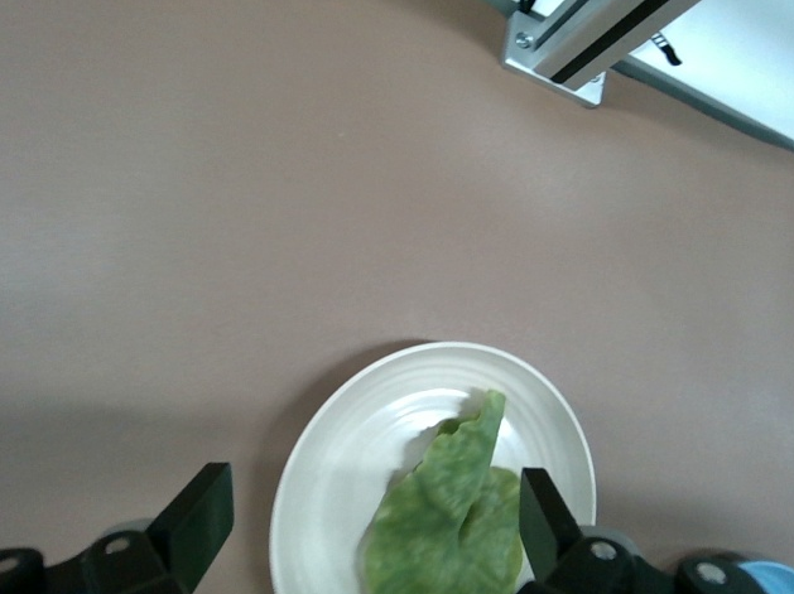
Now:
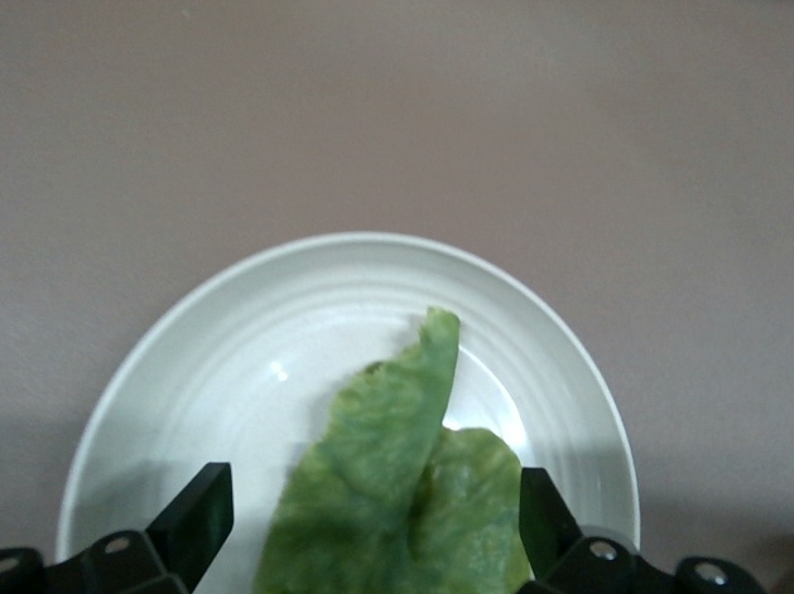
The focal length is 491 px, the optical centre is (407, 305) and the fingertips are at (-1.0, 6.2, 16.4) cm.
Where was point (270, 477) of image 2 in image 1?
[376, 490]
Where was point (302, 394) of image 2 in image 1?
[401, 437]
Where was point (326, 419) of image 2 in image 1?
[418, 458]
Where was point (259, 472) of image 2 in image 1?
[369, 486]
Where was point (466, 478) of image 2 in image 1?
[494, 500]
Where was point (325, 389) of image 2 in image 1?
[415, 435]
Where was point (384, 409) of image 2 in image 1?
[456, 456]
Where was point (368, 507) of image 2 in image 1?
[436, 515]
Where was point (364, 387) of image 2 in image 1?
[445, 442]
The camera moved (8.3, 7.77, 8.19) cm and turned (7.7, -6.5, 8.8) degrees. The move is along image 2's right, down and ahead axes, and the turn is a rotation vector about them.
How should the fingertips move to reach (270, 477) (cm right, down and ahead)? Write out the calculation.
In image 1: (376, 490)
Lens distortion: small
Without the rotation = (376, 490) rotated by (-7.7, 6.5, -8.8) degrees = (467, 569)
Shift in x = 467 - 270 = 197 px
Pixels from centre = 467 - 407 = 60 px
Depth = (focal length * move right - pixels from centre * move ahead) / shift = (491 * 8.3 - 60 * 8.19) / 197 = (4075.3 - 491.4) / 197 = 3583.9 / 197 = 18.2 cm
Right of the camera = (x - centre x) * depth / focal length = (270 - 407) * 18.2 / 491 = -5.1 cm
Down from the camera = (y - centre y) * depth / focal length = (477 - 305) * 18.2 / 491 = 6.4 cm
Offset = (right, down, depth) - fingertips = (-5.1, 6.4, 18.2) - (-1.0, 6.2, 16.4) = (-4.1, 0.2, 1.8) cm
Between the fingers? no
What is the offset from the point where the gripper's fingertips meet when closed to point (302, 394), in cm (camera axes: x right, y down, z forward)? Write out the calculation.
In image 1: (401, 437)
Lens distortion: small
Without the rotation = (401, 437) rotated by (-7.7, 6.5, -8.8) degrees = (484, 507)
Shift in x = 484 - 302 = 182 px
Pixels from centre = 484 - 407 = 77 px
Depth = (focal length * move right - pixels from centre * move ahead) / shift = (491 * 8.3 - 77 * 8.19) / 182 = (4075.3 - 630.63) / 182 = 3444.67 / 182 = 18.9 cm
Right of the camera = (x - centre x) * depth / focal length = (302 - 407) * 18.9 / 491 = -4.0 cm
Down from the camera = (y - centre y) * depth / focal length = (394 - 305) * 18.9 / 491 = 3.4 cm
Offset = (right, down, depth) - fingertips = (-4.0, 3.4, 18.9) - (-1.0, 6.2, 16.4) = (-3.0, -2.8, 2.5) cm
Between the fingers? no
